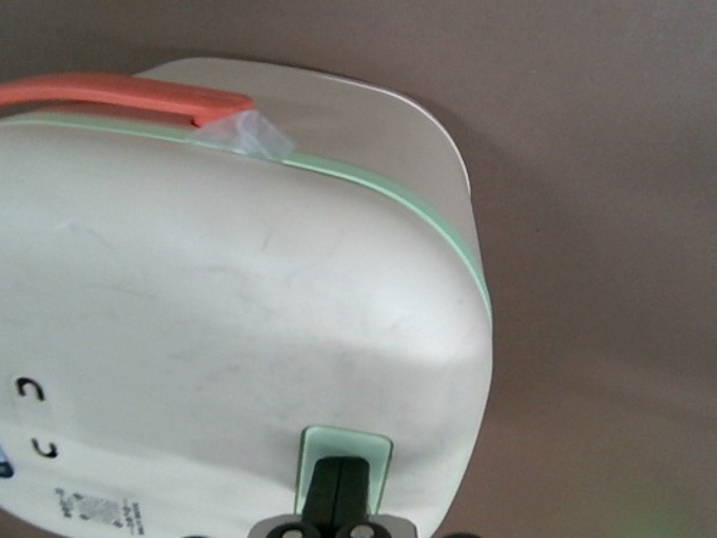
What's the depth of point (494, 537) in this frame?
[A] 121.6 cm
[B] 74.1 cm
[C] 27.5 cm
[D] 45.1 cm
D

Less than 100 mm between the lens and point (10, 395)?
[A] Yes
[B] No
B

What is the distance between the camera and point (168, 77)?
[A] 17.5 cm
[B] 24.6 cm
B

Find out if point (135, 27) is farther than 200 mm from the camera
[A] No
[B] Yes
B

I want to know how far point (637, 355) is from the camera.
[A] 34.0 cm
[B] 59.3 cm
A

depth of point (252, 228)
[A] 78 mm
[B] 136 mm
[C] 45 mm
B

